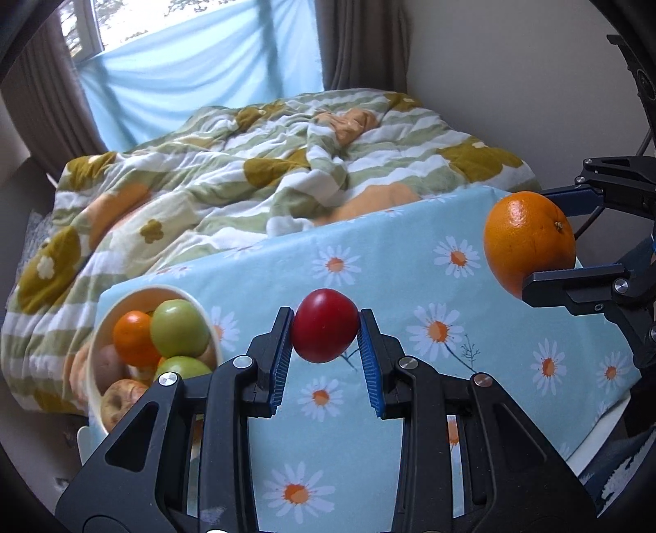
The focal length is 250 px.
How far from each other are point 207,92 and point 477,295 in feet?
4.756

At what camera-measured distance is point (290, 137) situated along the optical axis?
80.0 cm

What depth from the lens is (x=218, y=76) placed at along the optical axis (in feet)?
3.275

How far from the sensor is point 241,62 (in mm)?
987

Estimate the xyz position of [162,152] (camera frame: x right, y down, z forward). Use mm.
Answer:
(-571, -349, 697)

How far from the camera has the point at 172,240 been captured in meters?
0.580

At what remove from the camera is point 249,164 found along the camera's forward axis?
2.154ft

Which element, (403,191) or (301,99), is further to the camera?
(301,99)

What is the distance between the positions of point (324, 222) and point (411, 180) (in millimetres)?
257

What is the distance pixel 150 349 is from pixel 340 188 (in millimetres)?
533

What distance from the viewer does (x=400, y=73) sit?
43.53 inches

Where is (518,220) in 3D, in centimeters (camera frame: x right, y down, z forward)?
(10.0, -1.6, 10.1)

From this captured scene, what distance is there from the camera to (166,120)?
105.6 centimetres

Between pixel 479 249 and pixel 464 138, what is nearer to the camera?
pixel 479 249

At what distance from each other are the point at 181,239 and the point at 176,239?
0.084 feet

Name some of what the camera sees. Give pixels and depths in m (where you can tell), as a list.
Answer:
- red fruit (326,326): 0.104 m
- bowl (99,340)

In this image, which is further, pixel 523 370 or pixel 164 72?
pixel 164 72

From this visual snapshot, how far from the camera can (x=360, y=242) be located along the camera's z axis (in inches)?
11.79
